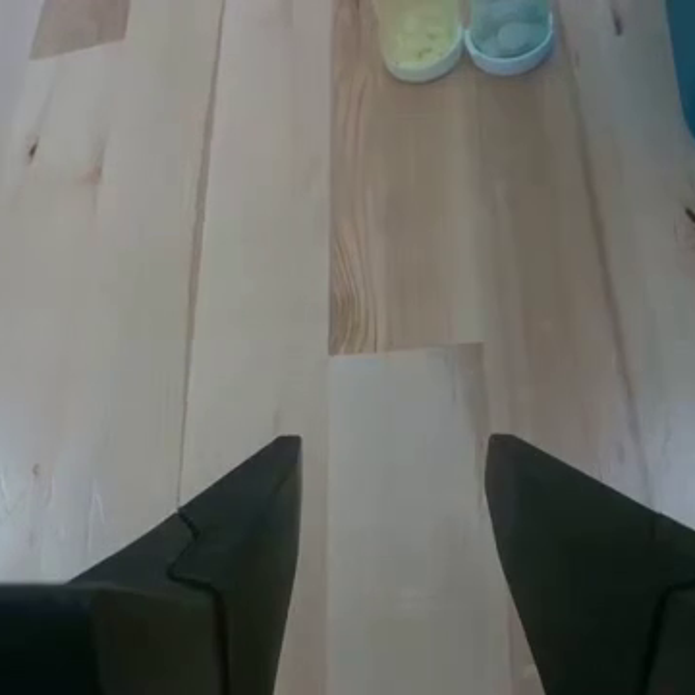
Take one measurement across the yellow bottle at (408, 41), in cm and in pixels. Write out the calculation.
Physical size ≈ 2.8 cm
Edges: (379, 41), (462, 41)
Size in pixels = 462 − 379 = 83 px
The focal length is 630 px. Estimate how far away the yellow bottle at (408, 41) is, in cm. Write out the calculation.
Distance = focal length × physical size ÷ size in pixels = 630 × 2.8 ÷ 83 = 21.3 cm
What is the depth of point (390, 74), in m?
0.21
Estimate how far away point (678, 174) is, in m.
0.17
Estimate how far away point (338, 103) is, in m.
0.21
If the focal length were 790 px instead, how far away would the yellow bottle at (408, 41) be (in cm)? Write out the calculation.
Distance = focal length × physical size ÷ size in pixels = 790 × 2.8 ÷ 83 = 26.7 cm
